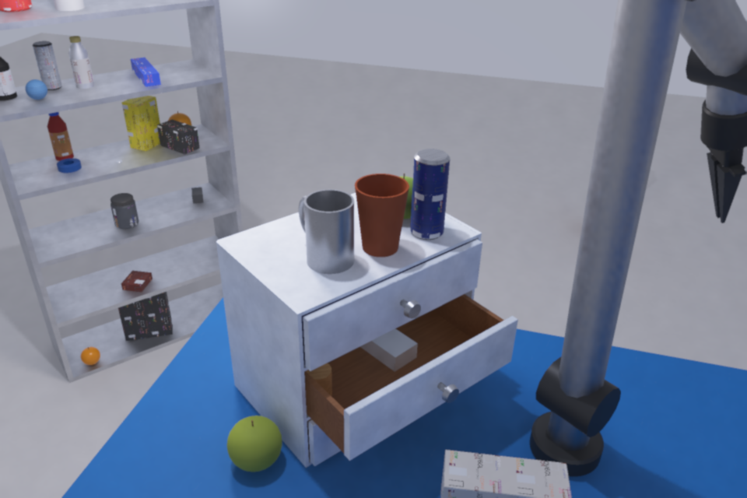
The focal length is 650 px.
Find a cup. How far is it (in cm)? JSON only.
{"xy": [380, 212], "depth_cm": 92.2}
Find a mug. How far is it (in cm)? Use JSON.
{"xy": [328, 230], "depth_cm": 89.4}
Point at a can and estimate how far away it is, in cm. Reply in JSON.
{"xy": [429, 193], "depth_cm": 97.0}
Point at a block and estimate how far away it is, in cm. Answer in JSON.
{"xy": [392, 349], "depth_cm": 104.1}
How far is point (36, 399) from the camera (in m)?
2.19
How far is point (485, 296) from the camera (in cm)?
273.5
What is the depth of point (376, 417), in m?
0.89
